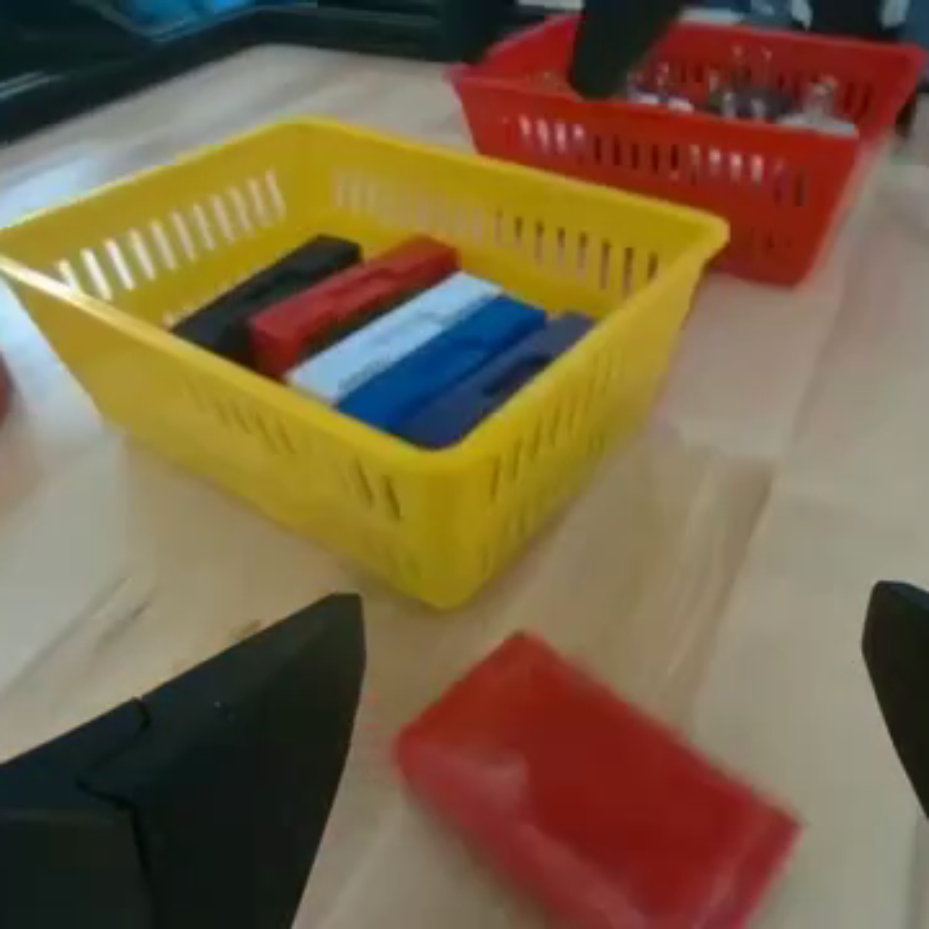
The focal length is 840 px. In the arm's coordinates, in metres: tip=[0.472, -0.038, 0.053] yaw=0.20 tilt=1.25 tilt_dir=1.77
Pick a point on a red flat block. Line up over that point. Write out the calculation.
Red flat block: at (597, 790)
Going straight down, the gripper lands at: (610, 801)
Error right in the image ≈ -0.003 m
Error up in the image ≈ 0.003 m
Image right, in the arm's axes = (cos(yaw), sin(yaw)) = (cos(0.20), sin(0.20)) = (0.980, 0.199)
Image up, in the arm's axes = (-sin(yaw), cos(yaw)) = (-0.199, 0.980)
Move = error right × image right + error up × image up = -0.003 × (0.980, 0.199) + 0.003 × (-0.199, 0.980) = (-0.004, 0.002) m
Goal = tip + move = (0.472, -0.038) + (-0.004, 0.002) = (0.468, -0.036) m
Length of the move = √((-0.004)² + 0.002²) = 0.004 m
Already lined up (within 0.02 m)? 0.004 < 0.02, so yes
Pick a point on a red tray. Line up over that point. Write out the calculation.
Red tray: at (754, 210)
Going straight down, the gripper lands at: (610, 801)
Error right in the image ≈ 0.057 m
Error up in the image ≈ 0.200 m
Image right, in the arm's axes = (cos(yaw), sin(yaw)) = (cos(0.20), sin(0.20)) = (0.980, 0.199)
Image up, in the arm's axes = (-sin(yaw), cos(yaw)) = (-0.199, 0.980)
Move = error right × image right + error up × image up = 0.057 × (0.980, 0.199) + 0.200 × (-0.199, 0.980) = (0.016, 0.207) m
Goal = tip + move = (0.472, -0.038) + (0.016, 0.207) = (0.488, 0.169) m
Length of the move = √(0.016² + 0.207²) = 0.208 m
Already lined up (within 0.02 m)? 0.208 ≥ 0.02, so no
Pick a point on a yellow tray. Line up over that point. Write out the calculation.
Yellow tray: at (365, 504)
Going straight down, the gripper lands at: (610, 801)
Error right in the image ≈ -0.045 m
Error up in the image ≈ 0.048 m
Image right, in the arm's axes = (cos(yaw), sin(yaw)) = (cos(0.20), sin(0.20)) = (0.980, 0.199)
Image up, in the arm's axes = (-sin(yaw), cos(yaw)) = (-0.199, 0.980)
Move = error right × image right + error up × image up = -0.045 × (0.980, 0.199) + 0.048 × (-0.199, 0.980) = (-0.054, 0.038) m
Goal = tip + move = (0.472, -0.038) + (-0.054, 0.038) = (0.418, 0.000) m
Length of the move = √((-0.054)² + 0.038²) = 0.066 m
Already lined up (within 0.02 m)? 0.066 ≥ 0.02, so no
